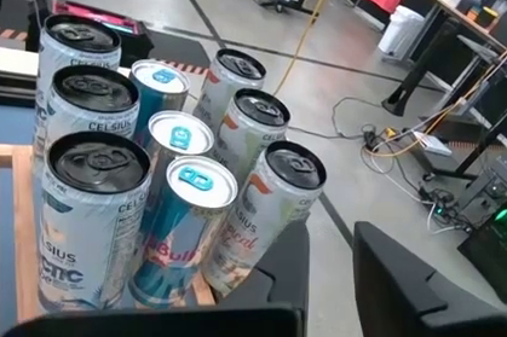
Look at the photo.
If the arm swaps the places of the black-topped can at (281, 190) and the tall white can at (80, 42), which way does the black-topped can at (281, 190) travel in the image, right or left? Answer: Left.
If a cursor moved straight across the picture from left to right, would it pass the black-topped can at (281, 190) before the tall white can at (80, 42)? Answer: No.
